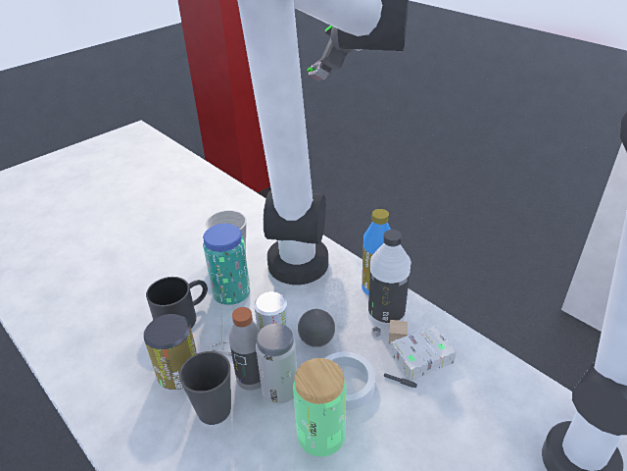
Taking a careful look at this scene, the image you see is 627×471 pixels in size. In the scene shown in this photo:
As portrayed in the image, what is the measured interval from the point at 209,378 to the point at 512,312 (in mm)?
1669

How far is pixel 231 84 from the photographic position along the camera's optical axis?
2515 mm

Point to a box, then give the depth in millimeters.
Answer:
(422,352), 907 millimeters

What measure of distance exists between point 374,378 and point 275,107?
0.456 meters

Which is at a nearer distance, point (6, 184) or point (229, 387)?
point (229, 387)

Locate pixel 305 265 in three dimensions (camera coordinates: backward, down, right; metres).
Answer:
(-1.082, 0.060, -0.017)

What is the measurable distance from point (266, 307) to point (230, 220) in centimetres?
33.6

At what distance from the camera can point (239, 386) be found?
898mm

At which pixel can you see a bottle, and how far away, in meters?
(245, 348), 0.828 meters

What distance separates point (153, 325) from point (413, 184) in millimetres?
2300

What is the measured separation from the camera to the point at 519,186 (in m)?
2.931

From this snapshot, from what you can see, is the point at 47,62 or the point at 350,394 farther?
the point at 47,62

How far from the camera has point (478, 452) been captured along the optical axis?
0.795 m

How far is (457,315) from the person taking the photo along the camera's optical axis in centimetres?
220.2

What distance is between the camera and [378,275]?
92.1cm

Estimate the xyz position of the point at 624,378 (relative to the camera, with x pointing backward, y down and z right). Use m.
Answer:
(-0.621, 0.164, 0.358)

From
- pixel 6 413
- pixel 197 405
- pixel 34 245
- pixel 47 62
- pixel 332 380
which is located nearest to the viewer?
pixel 332 380

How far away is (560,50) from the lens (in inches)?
178.44

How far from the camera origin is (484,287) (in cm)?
232.8
